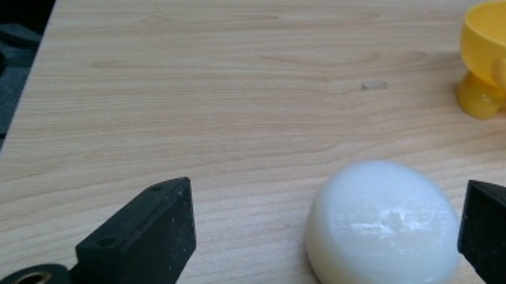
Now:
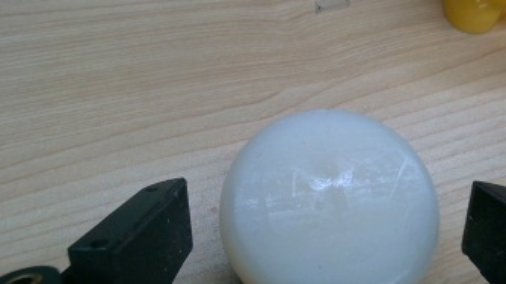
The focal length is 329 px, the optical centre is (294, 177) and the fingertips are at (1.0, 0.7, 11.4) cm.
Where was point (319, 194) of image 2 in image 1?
[384, 215]
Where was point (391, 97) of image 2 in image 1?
[419, 159]
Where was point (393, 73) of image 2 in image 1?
[420, 141]
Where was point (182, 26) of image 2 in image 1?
[261, 88]
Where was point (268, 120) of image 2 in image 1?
[328, 165]
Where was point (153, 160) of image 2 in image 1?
[241, 185]
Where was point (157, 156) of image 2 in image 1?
[244, 182]
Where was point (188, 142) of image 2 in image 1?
[267, 174]
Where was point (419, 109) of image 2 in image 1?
[439, 170]
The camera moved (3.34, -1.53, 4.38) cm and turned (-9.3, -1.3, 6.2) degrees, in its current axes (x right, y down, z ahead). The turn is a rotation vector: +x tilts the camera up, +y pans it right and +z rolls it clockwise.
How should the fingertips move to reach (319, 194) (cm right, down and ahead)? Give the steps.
Same point in image 1: (384, 215)
Lens distortion: small
Corrected for the turn = (384, 215) rotated by (9.3, 1.3, -6.2) degrees = (392, 151)
Parallax in x = 392 - 319 = 73 px
Pixels from centre = 392 - 294 = 98 px
Depth = (focal length × move right - pixels from centre × move ahead) / parallax = (329 × 3.34 - 98 × 4.38) / 73 = (1098.86 - 429.24) / 73 = 669.62 / 73 = 9.2 cm
Right of the camera = (x - centre x) × depth / focal length = (319 - 294) × 9.2 / 329 = 0.7 cm
Down from the camera = (y - centre y) × depth / focal length = (194 - 177) × 9.2 / 329 = 0.5 cm
From the fingertips = (right, down, depth) - fingertips = (0.7, 0.5, 9.2) - (1.0, 0.7, 11.4) = (-0.3, -0.2, -2.2) cm
Between the fingers? yes
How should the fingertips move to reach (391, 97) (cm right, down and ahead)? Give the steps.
Same point in image 1: (419, 159)
Lens distortion: small
Corrected for the turn = (419, 159) rotated by (9.3, 1.3, -6.2) degrees = (425, 90)
Parallax in x = 425 - 391 = 34 px
Pixels from centre = 425 - 294 = 131 px
Depth = (focal length × move right - pixels from centre × move ahead) / parallax = (329 × 3.34 - 131 × 4.38) / 34 = (1098.86 - 573.78) / 34 = 525.08 / 34 = 15.4 cm
Right of the camera = (x - centre x) × depth / focal length = (391 - 294) × 15.4 / 329 = 4.5 cm
Down from the camera = (y - centre y) × depth / focal length = (97 - 177) × 15.4 / 329 = -3.7 cm
From the fingertips = (right, down, depth) - fingertips = (4.5, -3.7, 15.4) - (1.0, 0.7, 11.4) = (3.5, -4.4, 4.0) cm
Between the fingers? no
